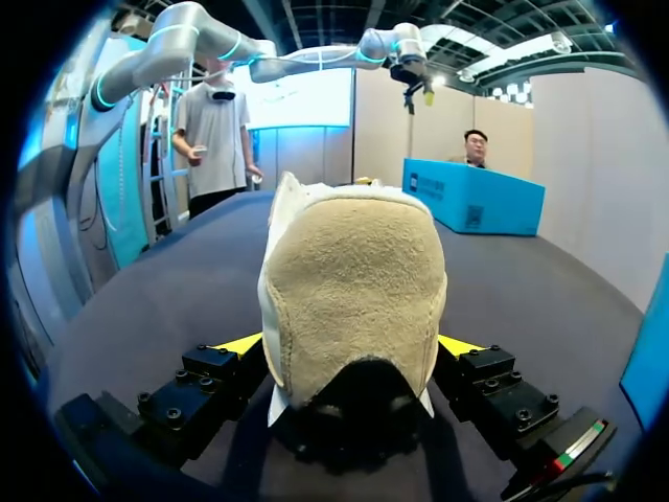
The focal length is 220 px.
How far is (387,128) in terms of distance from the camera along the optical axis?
1.816 meters

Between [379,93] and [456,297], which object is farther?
[379,93]

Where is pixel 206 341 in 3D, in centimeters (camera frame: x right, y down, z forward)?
(-11.9, 7.1, 14.6)

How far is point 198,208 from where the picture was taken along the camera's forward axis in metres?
0.871

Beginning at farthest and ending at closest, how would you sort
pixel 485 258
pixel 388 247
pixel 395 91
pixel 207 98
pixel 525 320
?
pixel 395 91 → pixel 207 98 → pixel 485 258 → pixel 525 320 → pixel 388 247

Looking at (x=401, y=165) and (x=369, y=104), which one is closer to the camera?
(x=369, y=104)

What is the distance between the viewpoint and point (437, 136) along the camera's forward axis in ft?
6.398

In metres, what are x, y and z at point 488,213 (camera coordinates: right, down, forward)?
(0.301, -0.093, 0.401)

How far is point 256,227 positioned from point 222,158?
0.829 metres

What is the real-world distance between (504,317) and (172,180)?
168.0 centimetres

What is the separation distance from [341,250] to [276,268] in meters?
0.021

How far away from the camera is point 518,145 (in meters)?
1.684

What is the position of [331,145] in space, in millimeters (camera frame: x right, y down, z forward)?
(-152, -972, 1751)

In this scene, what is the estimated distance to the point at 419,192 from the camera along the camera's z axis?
57.6 centimetres

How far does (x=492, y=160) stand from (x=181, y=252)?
9.299 feet

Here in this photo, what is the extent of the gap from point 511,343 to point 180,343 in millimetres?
291

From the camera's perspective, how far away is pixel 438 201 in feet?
1.569

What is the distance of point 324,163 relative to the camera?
1.821m

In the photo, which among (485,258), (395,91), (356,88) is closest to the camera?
(485,258)

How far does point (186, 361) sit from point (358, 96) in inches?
84.39

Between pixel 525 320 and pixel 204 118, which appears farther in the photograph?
pixel 204 118

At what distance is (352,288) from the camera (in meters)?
0.055

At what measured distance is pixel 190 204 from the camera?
848 millimetres
